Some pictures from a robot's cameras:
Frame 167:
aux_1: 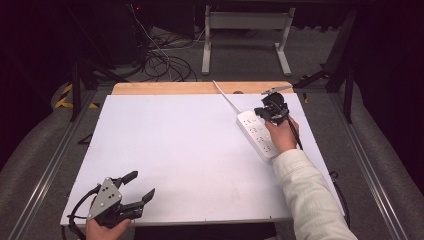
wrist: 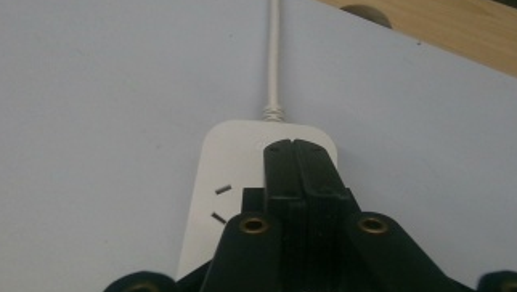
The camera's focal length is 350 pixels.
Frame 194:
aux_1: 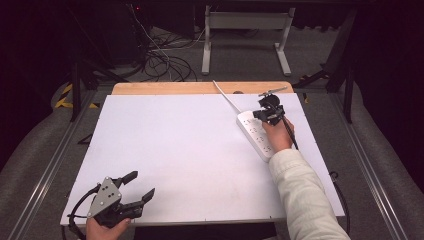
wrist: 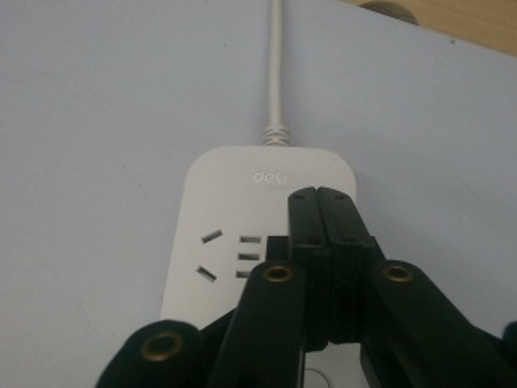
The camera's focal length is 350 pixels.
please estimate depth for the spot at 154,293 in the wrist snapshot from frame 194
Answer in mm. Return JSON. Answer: {"result_mm": 154}
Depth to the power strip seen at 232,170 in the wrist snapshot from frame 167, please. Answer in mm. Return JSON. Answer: {"result_mm": 166}
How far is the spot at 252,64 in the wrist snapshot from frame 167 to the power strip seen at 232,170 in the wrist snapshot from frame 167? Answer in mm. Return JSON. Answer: {"result_mm": 96}
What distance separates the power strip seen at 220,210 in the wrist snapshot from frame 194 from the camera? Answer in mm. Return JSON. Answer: {"result_mm": 132}
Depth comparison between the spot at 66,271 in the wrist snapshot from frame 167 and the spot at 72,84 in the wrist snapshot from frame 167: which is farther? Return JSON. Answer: {"result": "spot at 72,84 in the wrist snapshot from frame 167"}
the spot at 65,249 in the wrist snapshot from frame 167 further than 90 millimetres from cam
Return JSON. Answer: {"result": true}
